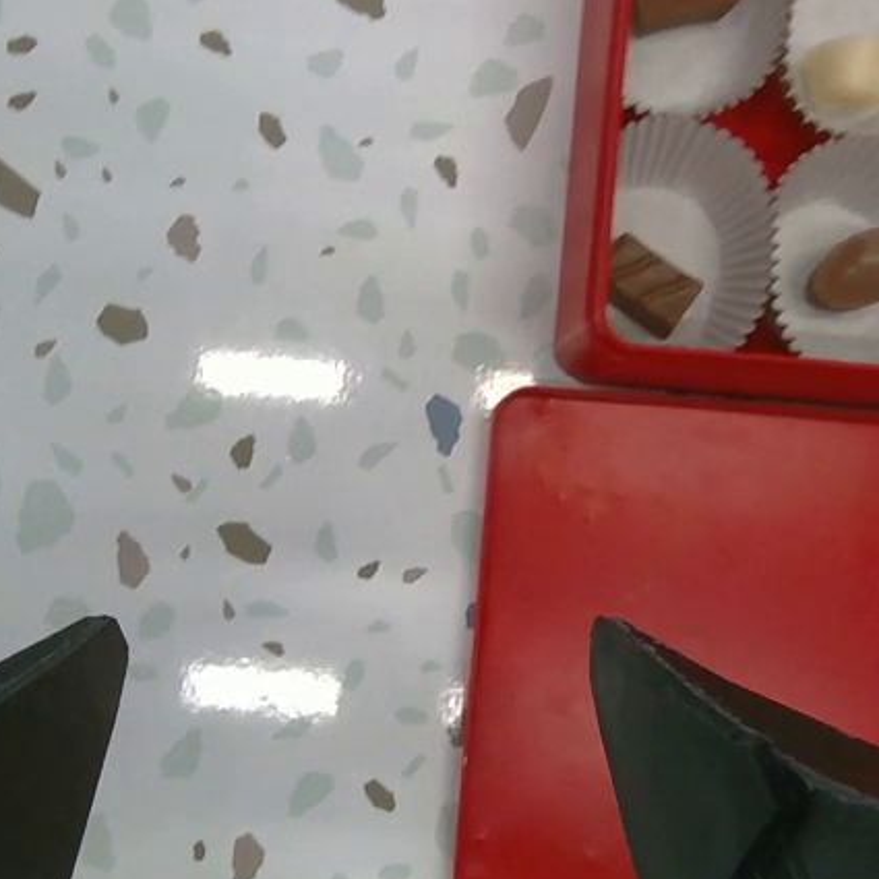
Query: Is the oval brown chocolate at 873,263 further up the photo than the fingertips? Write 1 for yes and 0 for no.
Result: 1.
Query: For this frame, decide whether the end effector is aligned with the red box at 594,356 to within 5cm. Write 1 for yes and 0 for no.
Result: 0
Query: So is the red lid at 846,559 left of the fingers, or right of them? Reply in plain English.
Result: To reach the red lid at 846,559, the hand has to go right.
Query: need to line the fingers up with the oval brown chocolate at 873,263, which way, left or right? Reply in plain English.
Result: The side of the gripper that the oval brown chocolate at 873,263 is on is the right.
